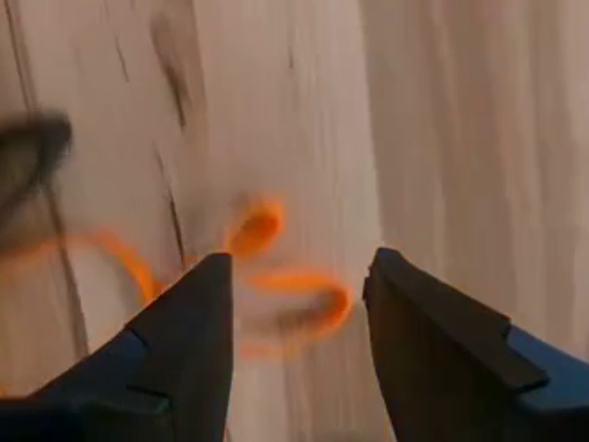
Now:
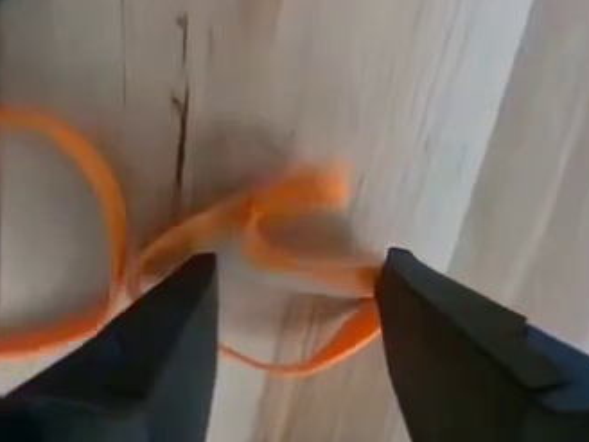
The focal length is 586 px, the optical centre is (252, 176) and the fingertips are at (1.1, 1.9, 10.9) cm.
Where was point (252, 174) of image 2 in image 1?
[224, 227]
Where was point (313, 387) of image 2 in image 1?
[319, 382]
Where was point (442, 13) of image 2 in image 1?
[310, 99]
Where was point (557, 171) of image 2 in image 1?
[434, 173]
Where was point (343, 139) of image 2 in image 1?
[275, 189]
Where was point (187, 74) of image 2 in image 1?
[168, 183]
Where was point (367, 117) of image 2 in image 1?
[286, 171]
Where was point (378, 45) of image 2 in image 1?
[276, 130]
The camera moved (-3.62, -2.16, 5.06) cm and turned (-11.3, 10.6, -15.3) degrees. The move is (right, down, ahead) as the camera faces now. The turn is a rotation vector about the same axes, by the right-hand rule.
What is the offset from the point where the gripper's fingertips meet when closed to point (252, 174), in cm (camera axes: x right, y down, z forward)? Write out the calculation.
Match in image 1: (224, 227)
Lens distortion: small
With the camera's turn undone = (224, 227) rotated by (11.3, -10.6, 15.3) degrees = (116, 88)
Parallax in x = 116 − 252 = -136 px
Pixels from centre = 116 − 252 = -136 px
Depth = (focal length × move right − pixels from centre × move ahead) / parallax = (586 × (-3.62) − (-136) × 5.06) / (-136) = (-2121.32 − (-688.16)) / (-136) = -1433.16 / (-136) = 10.5 cm
Right of the camera = (x − centre x) × depth / focal length = (252 − 252) × 10.5 / 586 = 0.0 cm
Down from the camera = (y − centre y) × depth / focal length = (174 − 176) × 10.5 / 586 = 0.0 cm
From the fingertips = (right, down, depth) − fingertips = (0.0, 0.0, 10.5) − (1.1, 1.9, 10.9) = (-1.1, -1.9, -0.4) cm
Between the fingers? no
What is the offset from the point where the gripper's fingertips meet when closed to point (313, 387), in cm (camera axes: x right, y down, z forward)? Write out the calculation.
Match in image 1: (319, 382)
Lens distortion: small
With the camera's turn undone = (319, 382) rotated by (11.3, -10.6, 15.3) degrees = (171, 256)
Parallax in x = 171 − 313 = -142 px
Pixels from centre = 171 − 252 = -81 px
Depth = (focal length × move right − pixels from centre × move ahead) / parallax = (586 × (-3.62) − (-81) × 5.06) / (-142) = (-2121.32 − (-409.86)) / (-142) = -1711.46 / (-142) = 12.1 cm
Right of the camera = (x − centre x) × depth / focal length = (313 − 252) × 12.1 / 586 = 1.3 cm
Down from the camera = (y − centre y) × depth / focal length = (387 − 176) × 12.1 / 586 = 4.4 cm
From the fingertips = (right, down, depth) − fingertips = (1.3, 4.4, 12.1) − (1.1, 1.9, 10.9) = (0.2, 2.5, 1.2) cm
Between the fingers? no
